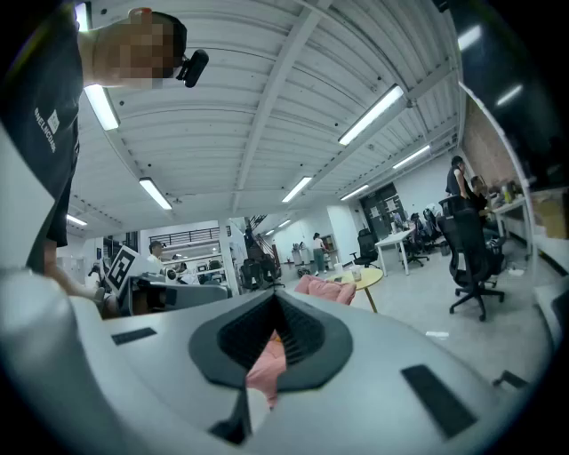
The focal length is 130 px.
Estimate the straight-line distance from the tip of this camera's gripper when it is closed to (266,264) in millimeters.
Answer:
3700

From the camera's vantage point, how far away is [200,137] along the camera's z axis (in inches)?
60.35

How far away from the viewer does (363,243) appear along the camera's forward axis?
302.3cm

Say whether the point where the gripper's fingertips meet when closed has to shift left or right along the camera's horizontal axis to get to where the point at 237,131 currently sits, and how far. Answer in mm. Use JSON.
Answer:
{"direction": "left", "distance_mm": 589}

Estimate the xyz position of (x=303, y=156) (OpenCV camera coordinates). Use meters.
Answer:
(0.499, -1.458, 2.551)

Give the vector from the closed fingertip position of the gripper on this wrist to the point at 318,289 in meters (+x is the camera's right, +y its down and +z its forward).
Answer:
(0.271, 0.359, 0.729)

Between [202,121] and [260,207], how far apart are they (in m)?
2.965

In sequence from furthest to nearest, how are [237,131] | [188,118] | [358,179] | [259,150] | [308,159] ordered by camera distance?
1. [358,179]
2. [308,159]
3. [259,150]
4. [237,131]
5. [188,118]

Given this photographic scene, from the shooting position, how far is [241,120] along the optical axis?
1.499 meters

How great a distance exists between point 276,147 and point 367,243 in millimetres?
2931

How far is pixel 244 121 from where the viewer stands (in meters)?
1.523

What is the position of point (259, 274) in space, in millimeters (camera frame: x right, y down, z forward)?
(-522, 1206, 3370)

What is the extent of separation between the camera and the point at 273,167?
267.0 centimetres

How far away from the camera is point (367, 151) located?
2669mm

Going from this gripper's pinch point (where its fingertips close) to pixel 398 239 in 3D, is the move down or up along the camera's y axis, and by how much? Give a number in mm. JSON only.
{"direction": "down", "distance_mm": 168}

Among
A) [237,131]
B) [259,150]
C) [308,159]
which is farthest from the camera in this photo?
[308,159]

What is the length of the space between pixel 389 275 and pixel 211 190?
424.1cm

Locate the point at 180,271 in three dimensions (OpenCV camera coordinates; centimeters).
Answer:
(-256.9, 113.4, 294.0)

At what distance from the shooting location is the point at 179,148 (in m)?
1.556

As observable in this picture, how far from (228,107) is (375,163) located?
4.006 m

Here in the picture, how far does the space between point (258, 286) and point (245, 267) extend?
2.016ft

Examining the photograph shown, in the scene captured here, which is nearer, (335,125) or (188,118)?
(188,118)

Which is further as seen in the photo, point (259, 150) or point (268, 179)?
point (268, 179)

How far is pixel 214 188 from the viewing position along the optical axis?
2789 millimetres

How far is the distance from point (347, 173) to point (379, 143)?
1275 mm

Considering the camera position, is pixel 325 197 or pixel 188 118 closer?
pixel 188 118

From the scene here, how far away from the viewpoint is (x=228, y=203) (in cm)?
354.0
